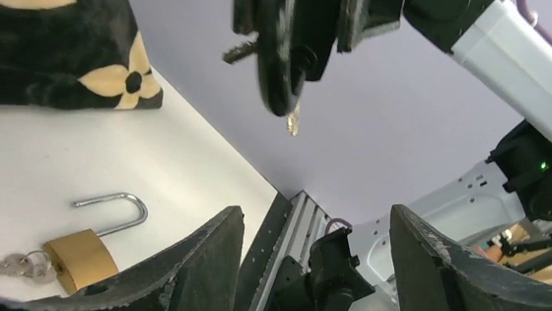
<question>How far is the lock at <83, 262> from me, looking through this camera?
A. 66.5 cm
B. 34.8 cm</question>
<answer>B. 34.8 cm</answer>
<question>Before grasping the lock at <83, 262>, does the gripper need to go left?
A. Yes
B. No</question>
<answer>A. Yes</answer>
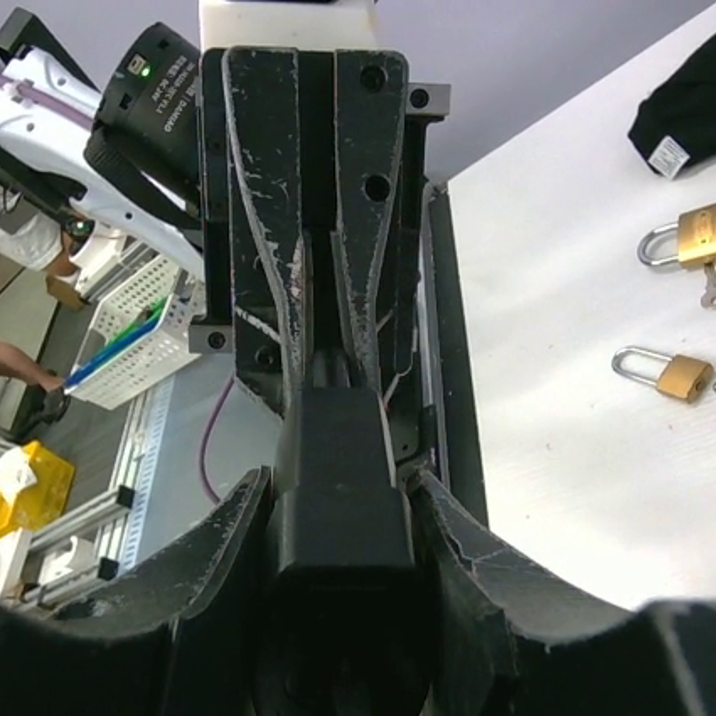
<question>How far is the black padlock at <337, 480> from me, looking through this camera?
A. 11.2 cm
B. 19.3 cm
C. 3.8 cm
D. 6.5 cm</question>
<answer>A. 11.2 cm</answer>
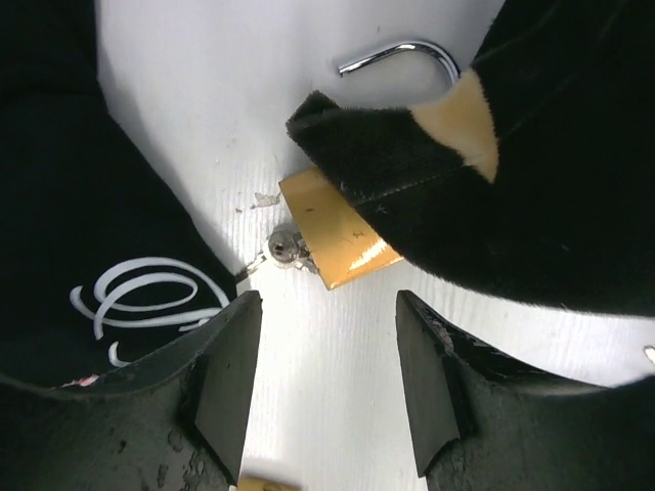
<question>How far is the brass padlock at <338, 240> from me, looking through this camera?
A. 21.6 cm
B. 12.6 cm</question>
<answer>A. 21.6 cm</answer>
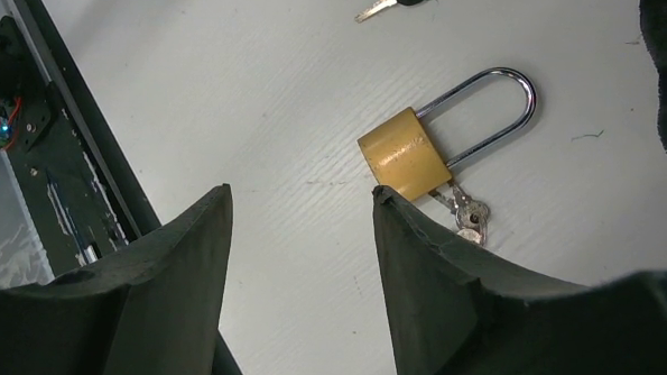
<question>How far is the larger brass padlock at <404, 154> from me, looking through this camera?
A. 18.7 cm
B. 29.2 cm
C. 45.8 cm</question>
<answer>B. 29.2 cm</answer>
